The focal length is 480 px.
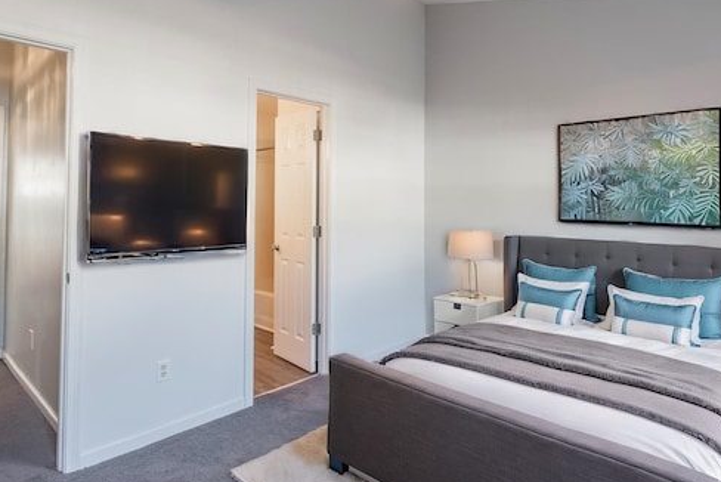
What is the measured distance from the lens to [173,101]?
2.91 metres

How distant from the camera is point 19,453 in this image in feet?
9.12

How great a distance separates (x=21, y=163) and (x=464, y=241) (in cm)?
358

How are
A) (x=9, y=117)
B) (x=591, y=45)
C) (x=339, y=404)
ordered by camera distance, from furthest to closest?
1. (x=9, y=117)
2. (x=591, y=45)
3. (x=339, y=404)

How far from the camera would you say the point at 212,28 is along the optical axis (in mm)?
3066

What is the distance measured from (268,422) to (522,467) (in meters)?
1.89

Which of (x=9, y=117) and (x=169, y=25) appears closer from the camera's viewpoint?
(x=169, y=25)

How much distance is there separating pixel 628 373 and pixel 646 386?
137mm

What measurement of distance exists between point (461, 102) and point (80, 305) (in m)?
3.40

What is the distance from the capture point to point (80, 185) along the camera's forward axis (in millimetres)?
2608

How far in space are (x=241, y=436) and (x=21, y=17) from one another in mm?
2439

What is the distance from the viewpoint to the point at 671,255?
3147 mm

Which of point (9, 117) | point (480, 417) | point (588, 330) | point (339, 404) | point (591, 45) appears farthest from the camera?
point (9, 117)

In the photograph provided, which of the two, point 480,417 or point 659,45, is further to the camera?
point 659,45

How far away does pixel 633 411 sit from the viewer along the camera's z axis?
170 cm

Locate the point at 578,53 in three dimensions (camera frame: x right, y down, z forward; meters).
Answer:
(1.72, -1.47, 3.66)

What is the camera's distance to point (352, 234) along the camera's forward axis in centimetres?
403

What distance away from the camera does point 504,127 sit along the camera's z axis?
4.13 metres

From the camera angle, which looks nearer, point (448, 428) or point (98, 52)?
point (448, 428)

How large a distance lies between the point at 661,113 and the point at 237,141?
2939mm

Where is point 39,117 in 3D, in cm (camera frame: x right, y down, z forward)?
(-215, -83, 341)

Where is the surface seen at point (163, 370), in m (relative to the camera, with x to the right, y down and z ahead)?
(-1.16, 0.77, 2.92)

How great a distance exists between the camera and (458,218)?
14.6 ft
